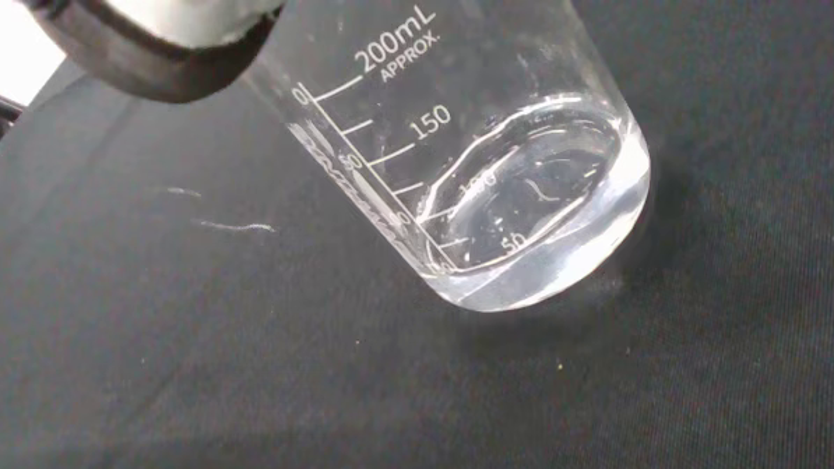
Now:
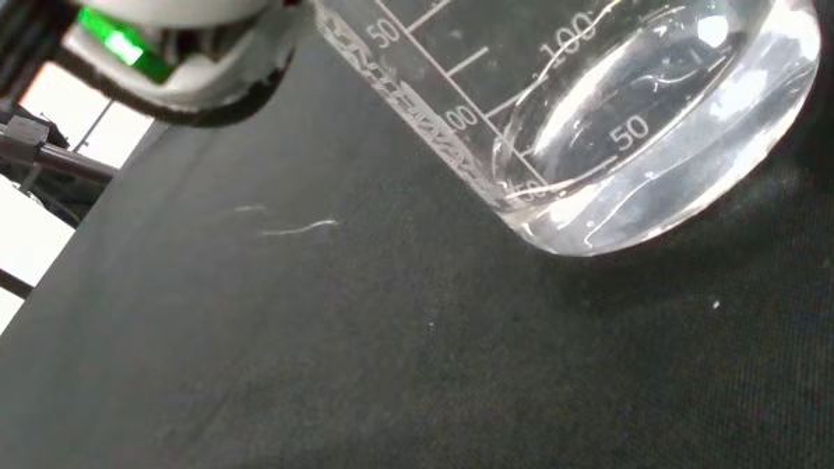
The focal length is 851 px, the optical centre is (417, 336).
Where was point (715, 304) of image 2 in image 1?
[560, 367]
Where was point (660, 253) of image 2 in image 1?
[529, 319]
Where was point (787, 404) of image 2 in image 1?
[595, 444]
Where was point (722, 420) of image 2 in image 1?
[556, 450]
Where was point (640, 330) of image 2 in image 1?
[511, 376]
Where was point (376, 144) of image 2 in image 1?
[308, 160]
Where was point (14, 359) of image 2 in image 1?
out of view
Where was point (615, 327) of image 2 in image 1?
[495, 371]
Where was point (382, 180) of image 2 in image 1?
[314, 198]
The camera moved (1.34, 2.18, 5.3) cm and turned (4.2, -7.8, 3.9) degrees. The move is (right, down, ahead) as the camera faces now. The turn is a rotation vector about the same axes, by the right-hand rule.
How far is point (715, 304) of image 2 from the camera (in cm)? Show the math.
In image 1: (560, 367)
Lens distortion: small
Corrected for the turn = (560, 367) rotated by (-4.2, 7.8, -3.9) degrees = (688, 418)
Disparity in y = 418 - 304 = 114 px
Pixels from centre = 418 - 336 = 82 px
Depth = (focal length * move down - pixels from centre * move ahead) / disparity = (851 * 2.18 - 82 * 5.3) / 114 = (1855.18 - 434.6) / 114 = 1420.58 / 114 = 12.5 cm
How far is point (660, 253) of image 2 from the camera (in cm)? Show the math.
In image 1: (529, 319)
Lens distortion: small
Corrected for the turn = (529, 319) rotated by (-4.2, 7.8, -3.9) degrees = (651, 370)
Disparity in y = 370 - 253 = 117 px
Pixels from centre = 370 - 336 = 34 px
Depth = (focal length * move down - pixels from centre * move ahead) / disparity = (851 * 2.18 - 34 * 5.3) / 117 = (1855.18 - 180.2) / 117 = 1674.98 / 117 = 14.3 cm
